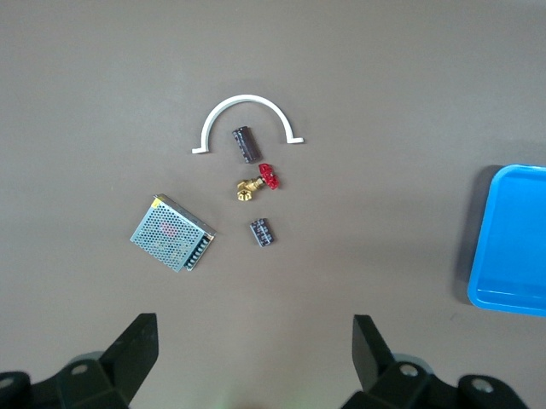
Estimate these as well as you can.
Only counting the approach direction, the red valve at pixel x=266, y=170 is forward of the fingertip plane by 422 millimetres.
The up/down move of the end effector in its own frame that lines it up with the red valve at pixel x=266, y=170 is 90 millimetres up.
